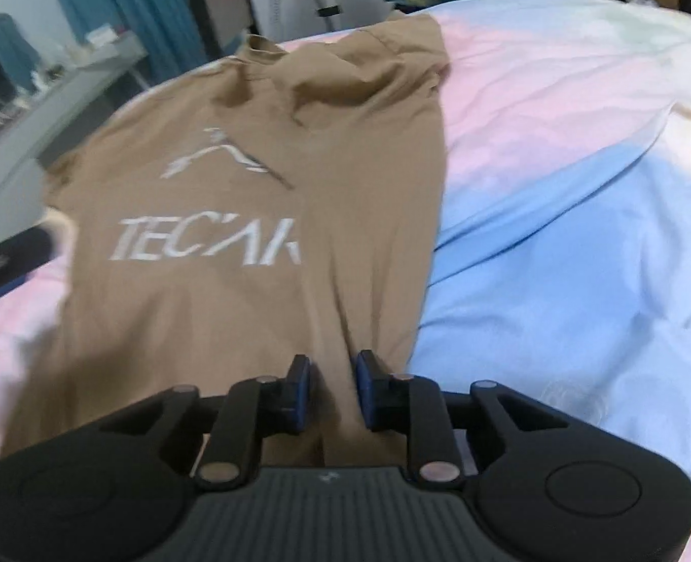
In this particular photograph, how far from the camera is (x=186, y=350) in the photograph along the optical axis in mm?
193

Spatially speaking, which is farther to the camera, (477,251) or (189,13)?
(189,13)

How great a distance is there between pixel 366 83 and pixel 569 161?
0.571 feet

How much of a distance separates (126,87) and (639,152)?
2080 mm

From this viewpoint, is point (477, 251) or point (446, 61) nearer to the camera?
point (477, 251)

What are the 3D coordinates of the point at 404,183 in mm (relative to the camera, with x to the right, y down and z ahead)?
(37, -60, 226)

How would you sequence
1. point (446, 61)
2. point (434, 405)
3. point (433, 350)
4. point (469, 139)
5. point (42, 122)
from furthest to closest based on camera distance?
1. point (42, 122)
2. point (446, 61)
3. point (469, 139)
4. point (433, 350)
5. point (434, 405)

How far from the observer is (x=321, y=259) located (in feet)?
0.67

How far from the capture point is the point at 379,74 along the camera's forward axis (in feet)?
0.94

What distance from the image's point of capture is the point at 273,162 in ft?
0.93

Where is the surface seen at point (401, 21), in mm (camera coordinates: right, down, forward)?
(65, -286, 341)

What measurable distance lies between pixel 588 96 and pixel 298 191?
0.26 meters

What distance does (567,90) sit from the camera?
25.5cm

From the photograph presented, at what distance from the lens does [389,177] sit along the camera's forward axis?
0.23 metres

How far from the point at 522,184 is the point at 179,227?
24.0 centimetres

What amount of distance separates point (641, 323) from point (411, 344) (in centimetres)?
11.4

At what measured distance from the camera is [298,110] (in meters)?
0.32

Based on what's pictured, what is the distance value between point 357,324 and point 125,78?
1977 millimetres

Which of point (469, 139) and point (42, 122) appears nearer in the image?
point (469, 139)

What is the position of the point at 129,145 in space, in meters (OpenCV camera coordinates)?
(-0.254, -0.160, 0.372)

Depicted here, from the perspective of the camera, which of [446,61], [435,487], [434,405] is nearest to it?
[435,487]

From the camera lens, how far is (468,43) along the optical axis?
0.33 metres

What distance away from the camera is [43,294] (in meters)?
0.28
